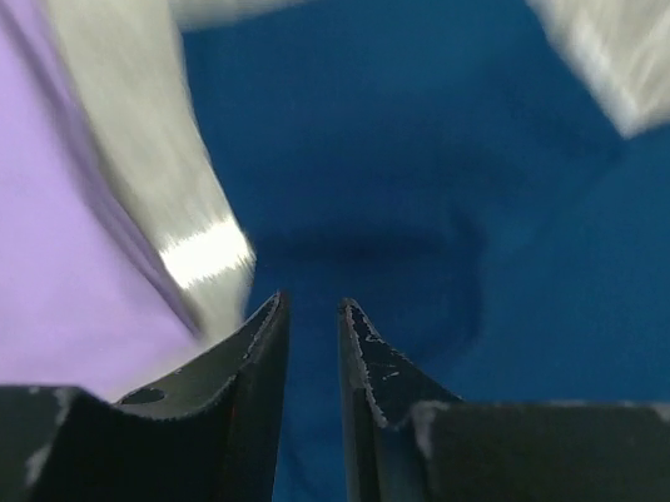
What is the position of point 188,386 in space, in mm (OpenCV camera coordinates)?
(-24, 22, 79)

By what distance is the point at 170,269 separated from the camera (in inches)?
9.12

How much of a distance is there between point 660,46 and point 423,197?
0.139 metres

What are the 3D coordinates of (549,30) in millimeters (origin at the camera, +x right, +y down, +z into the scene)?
(102, -105, 232)

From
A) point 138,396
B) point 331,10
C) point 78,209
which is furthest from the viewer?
point 331,10

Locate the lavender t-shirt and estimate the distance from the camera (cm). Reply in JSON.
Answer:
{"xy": [21, 234], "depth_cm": 20.3}

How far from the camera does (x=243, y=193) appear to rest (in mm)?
231

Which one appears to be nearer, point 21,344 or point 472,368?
point 21,344

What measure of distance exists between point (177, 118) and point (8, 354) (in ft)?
0.420

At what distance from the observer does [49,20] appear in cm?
21.8

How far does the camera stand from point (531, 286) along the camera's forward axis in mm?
239

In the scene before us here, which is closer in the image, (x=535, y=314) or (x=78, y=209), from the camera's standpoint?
(x=78, y=209)

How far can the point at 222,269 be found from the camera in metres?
0.233

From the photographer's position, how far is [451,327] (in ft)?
0.782

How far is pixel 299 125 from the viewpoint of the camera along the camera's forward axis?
0.228 metres

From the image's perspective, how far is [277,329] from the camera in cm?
11.5

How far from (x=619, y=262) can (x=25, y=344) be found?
279 millimetres
